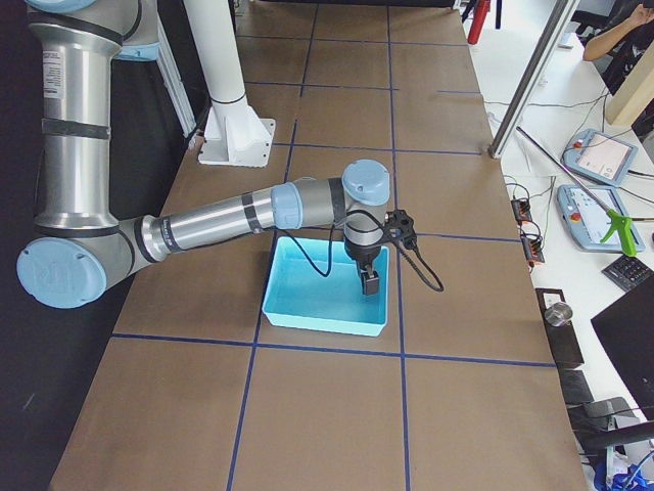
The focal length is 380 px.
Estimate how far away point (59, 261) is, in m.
0.556
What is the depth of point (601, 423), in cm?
99.1
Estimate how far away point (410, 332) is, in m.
1.042
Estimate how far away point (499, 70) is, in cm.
197.3
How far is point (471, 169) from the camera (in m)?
1.408
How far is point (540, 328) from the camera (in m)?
1.050
